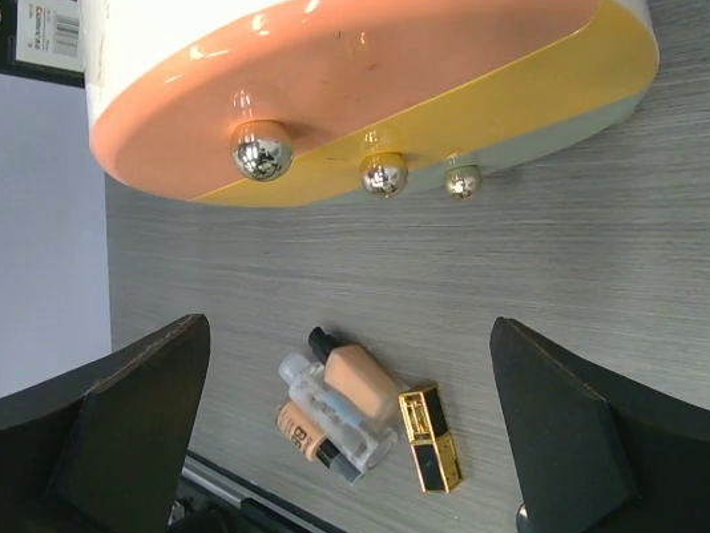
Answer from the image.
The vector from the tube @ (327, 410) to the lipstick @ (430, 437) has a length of 8.8 cm.
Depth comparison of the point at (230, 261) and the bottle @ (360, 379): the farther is the point at (230, 261).
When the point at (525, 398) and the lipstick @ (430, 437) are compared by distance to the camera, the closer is the point at (525, 398).
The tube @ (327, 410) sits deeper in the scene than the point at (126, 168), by 21.2 cm.
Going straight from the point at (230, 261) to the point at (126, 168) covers 34.1 cm.
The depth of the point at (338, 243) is 44.7 cm.
